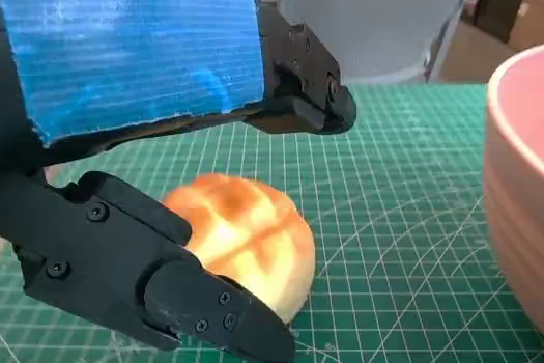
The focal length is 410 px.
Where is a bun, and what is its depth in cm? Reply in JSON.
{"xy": [245, 244], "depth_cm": 16.0}
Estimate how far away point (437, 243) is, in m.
0.218
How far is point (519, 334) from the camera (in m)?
0.173
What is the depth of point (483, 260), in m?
0.207
